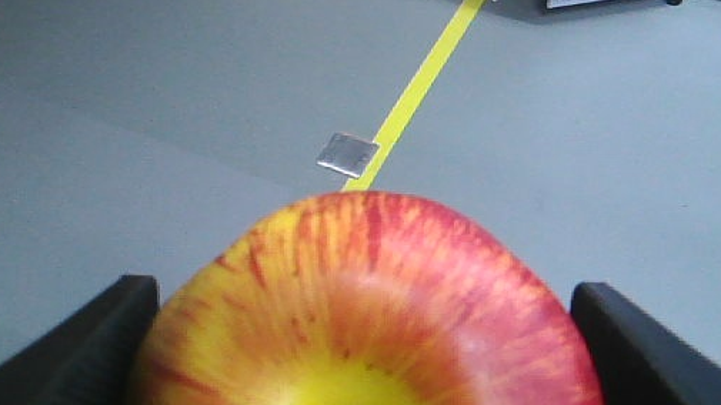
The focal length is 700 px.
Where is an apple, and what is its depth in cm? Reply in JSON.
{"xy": [364, 362], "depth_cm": 9.8}
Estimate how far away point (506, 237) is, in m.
1.483
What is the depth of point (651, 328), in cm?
10.7
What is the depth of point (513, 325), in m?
0.100
